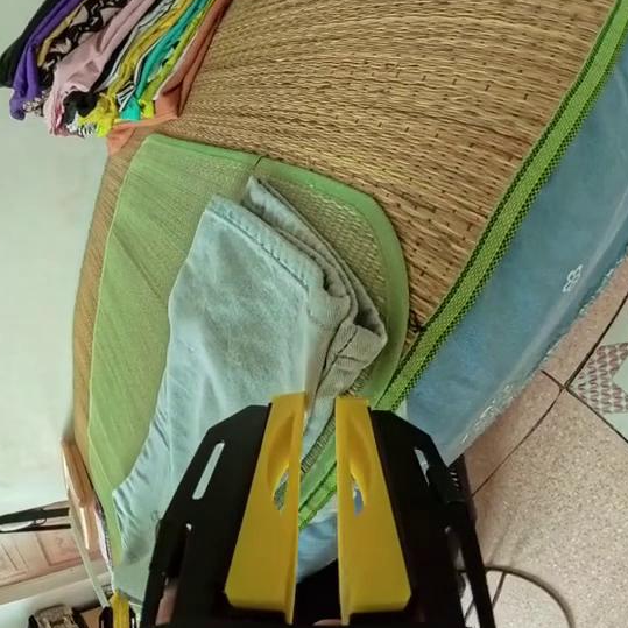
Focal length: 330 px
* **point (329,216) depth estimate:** 27.0 centimeters
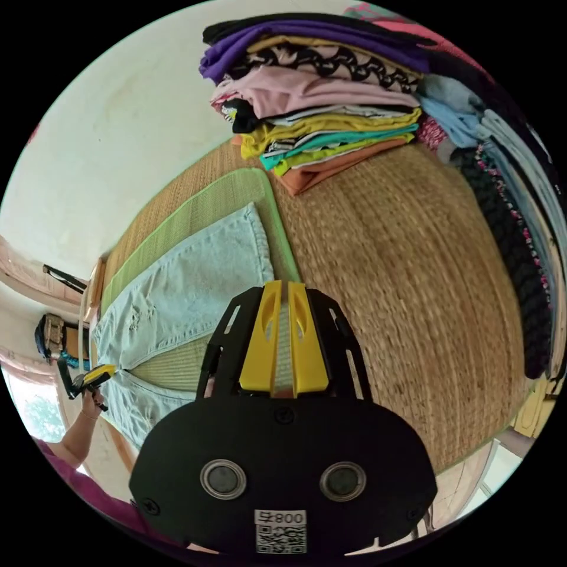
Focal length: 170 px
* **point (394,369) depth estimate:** 18.2 centimeters
